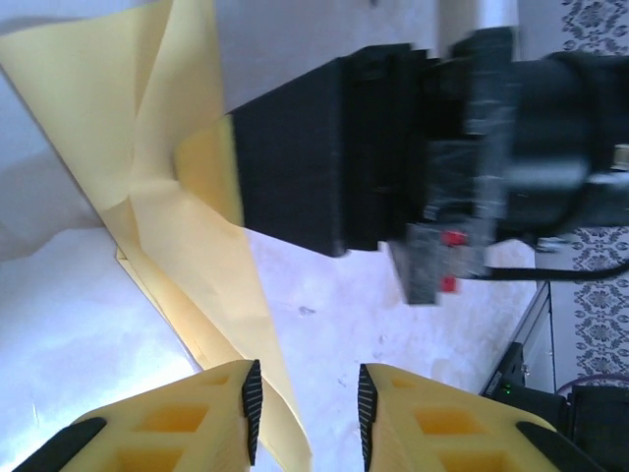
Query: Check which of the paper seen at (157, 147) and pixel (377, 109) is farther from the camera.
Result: It's the paper seen at (157, 147).
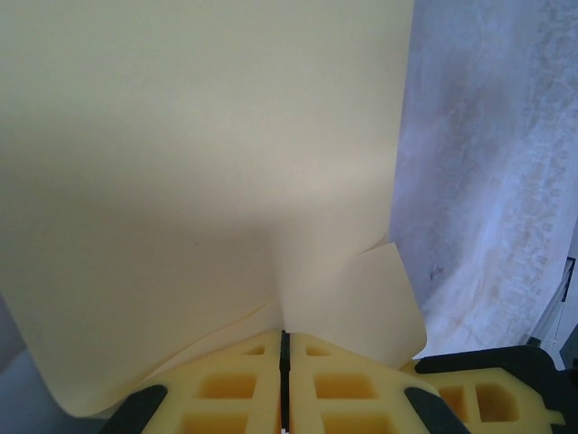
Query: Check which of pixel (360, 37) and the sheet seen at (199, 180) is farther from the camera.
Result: It's pixel (360, 37).
